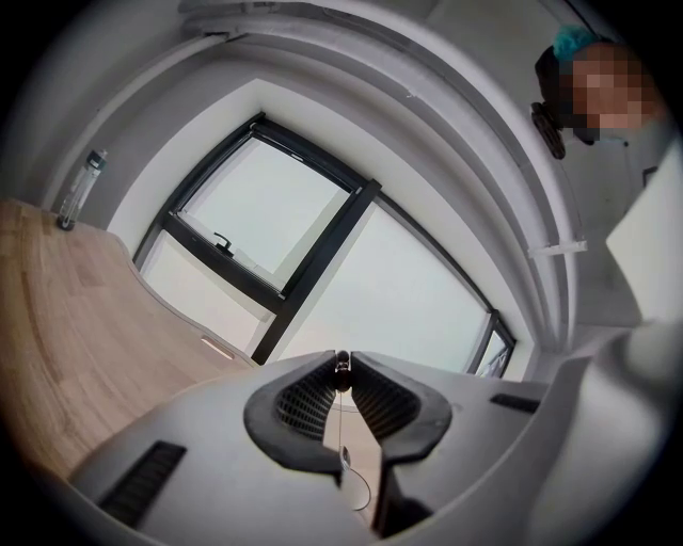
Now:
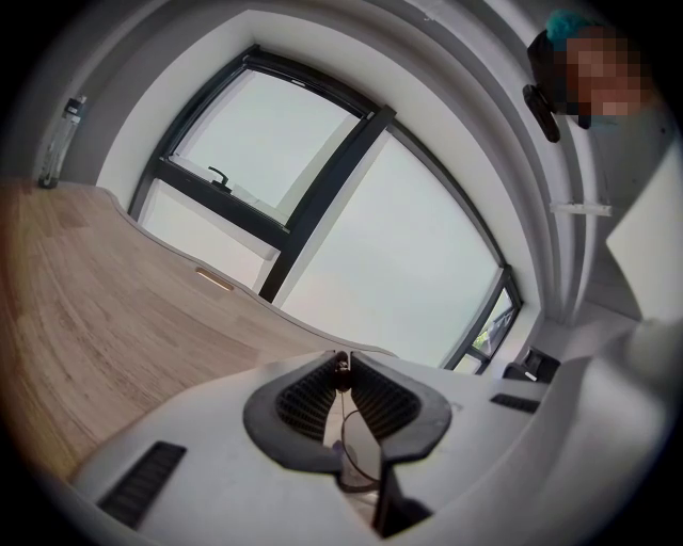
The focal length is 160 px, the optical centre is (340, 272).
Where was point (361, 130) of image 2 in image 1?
[351, 204]
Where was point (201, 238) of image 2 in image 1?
[202, 294]
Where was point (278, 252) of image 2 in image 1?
[273, 315]
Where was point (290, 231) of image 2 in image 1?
[286, 298]
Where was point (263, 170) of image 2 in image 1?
[263, 238]
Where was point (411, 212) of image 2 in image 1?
[397, 275]
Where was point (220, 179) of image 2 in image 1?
[224, 243]
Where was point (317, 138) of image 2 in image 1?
[312, 210]
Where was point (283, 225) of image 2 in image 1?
[279, 291]
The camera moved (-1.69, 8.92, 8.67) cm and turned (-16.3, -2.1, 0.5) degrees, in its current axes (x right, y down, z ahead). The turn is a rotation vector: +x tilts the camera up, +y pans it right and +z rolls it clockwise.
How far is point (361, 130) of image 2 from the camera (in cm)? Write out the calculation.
Match in image 1: (351, 204)
Lens distortion: too large to triangulate
Depth ≈ 63.3 cm
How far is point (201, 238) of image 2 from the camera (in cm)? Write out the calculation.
Match in image 1: (202, 294)
Lens distortion: too large to triangulate
Depth ≈ 64.6 cm
